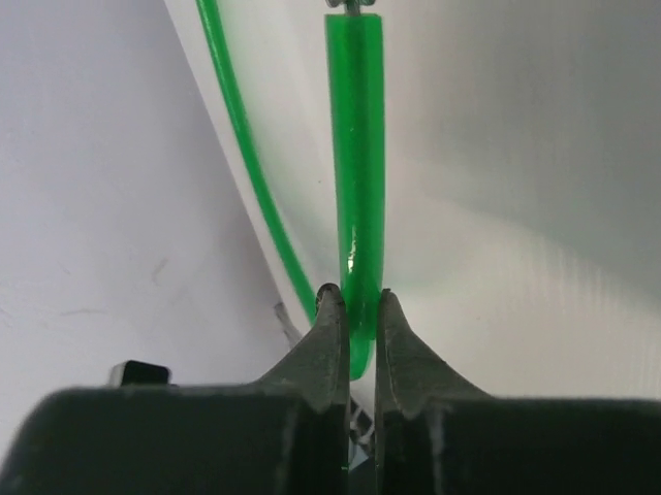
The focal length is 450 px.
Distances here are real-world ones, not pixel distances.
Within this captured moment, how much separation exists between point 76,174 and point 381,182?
476mm

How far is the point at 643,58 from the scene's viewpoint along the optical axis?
0.269 ft

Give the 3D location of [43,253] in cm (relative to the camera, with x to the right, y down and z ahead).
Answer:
(-30.6, 0.6, 50.3)

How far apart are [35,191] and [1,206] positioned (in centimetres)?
3.3

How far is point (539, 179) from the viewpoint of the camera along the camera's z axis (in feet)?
0.389

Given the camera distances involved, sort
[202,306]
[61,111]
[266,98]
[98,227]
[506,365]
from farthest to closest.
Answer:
[202,306]
[98,227]
[61,111]
[266,98]
[506,365]

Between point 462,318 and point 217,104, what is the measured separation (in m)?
0.325

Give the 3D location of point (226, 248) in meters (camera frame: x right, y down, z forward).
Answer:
(-0.132, 0.001, 0.588)

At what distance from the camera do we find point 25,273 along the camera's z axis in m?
0.502

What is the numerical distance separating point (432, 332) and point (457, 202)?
8.8cm

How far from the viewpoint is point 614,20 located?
8.4 cm

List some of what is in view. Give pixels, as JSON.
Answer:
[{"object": "green cable", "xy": [355, 206]}]

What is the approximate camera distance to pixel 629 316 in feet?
0.361

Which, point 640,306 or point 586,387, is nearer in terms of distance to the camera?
point 640,306

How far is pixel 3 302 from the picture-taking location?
501 mm

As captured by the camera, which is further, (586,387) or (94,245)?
(94,245)

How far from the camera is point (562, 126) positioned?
10.5 centimetres

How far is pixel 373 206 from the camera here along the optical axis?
0.113 meters
